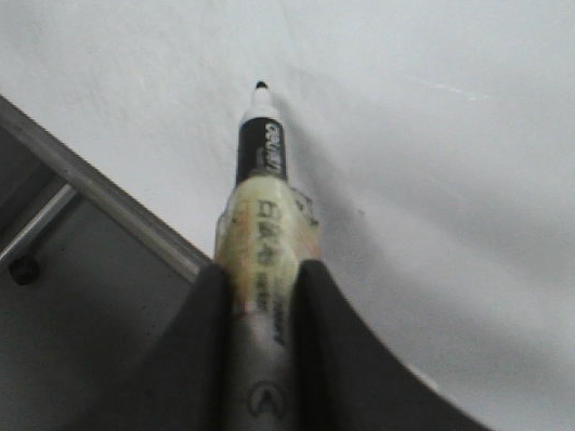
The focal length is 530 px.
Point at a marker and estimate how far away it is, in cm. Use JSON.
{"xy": [268, 231], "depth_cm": 12.1}
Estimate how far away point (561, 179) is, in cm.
14.9
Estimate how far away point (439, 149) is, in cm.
16.9
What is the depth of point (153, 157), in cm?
26.2
